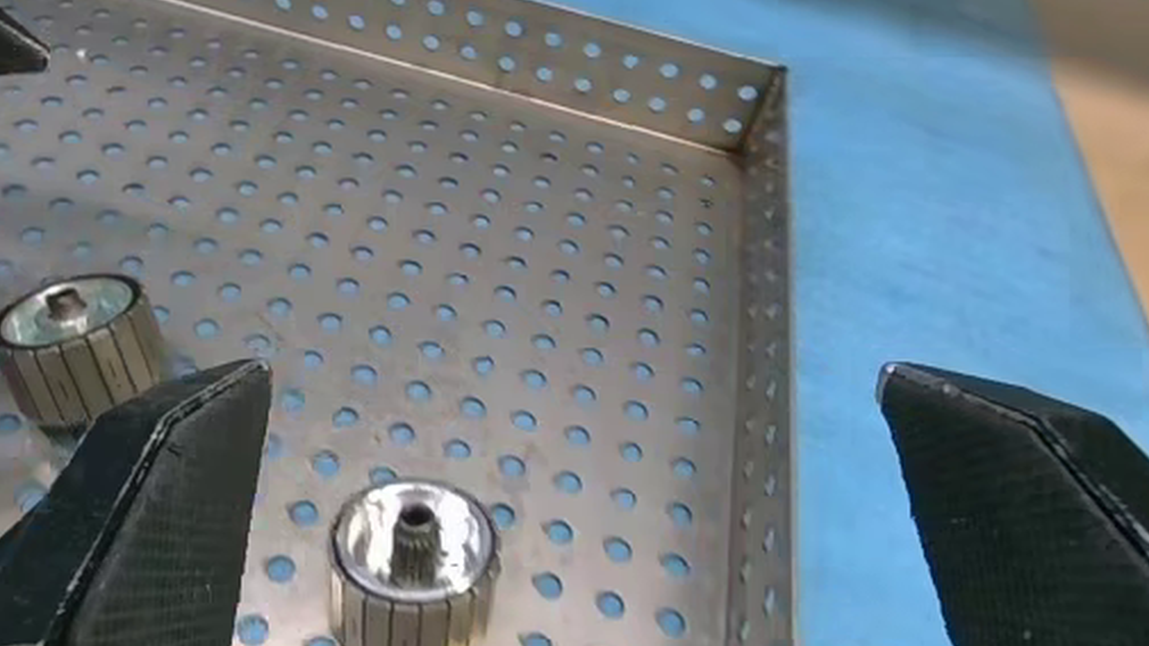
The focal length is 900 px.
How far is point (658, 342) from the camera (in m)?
0.261
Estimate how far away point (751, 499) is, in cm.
21.3
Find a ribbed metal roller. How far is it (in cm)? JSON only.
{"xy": [80, 344], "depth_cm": 19.0}
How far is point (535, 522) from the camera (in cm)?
21.2
